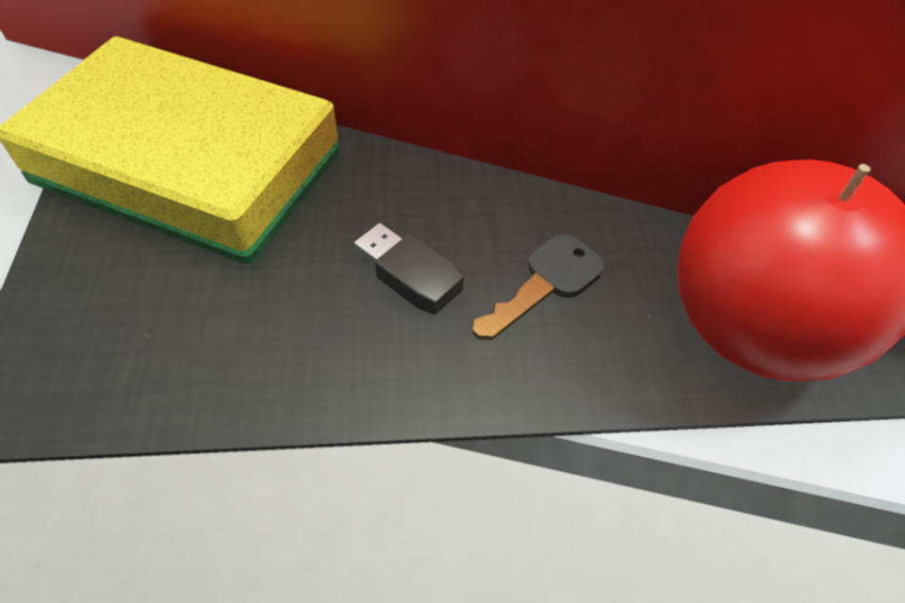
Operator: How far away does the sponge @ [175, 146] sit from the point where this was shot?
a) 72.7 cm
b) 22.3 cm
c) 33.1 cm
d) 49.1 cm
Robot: b)
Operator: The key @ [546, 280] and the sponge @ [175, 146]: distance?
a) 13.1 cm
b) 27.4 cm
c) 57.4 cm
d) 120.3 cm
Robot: a)
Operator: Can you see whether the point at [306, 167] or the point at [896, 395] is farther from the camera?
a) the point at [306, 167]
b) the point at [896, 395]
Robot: a)
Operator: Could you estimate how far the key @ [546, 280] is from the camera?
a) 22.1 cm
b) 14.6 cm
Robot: a)
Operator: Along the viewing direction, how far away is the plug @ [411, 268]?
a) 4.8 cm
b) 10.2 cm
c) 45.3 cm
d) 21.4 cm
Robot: d)
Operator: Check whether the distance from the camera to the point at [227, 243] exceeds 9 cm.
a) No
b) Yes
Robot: b)
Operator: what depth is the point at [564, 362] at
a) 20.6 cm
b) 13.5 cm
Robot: a)
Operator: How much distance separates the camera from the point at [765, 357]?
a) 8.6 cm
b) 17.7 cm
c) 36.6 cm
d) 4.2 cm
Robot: b)
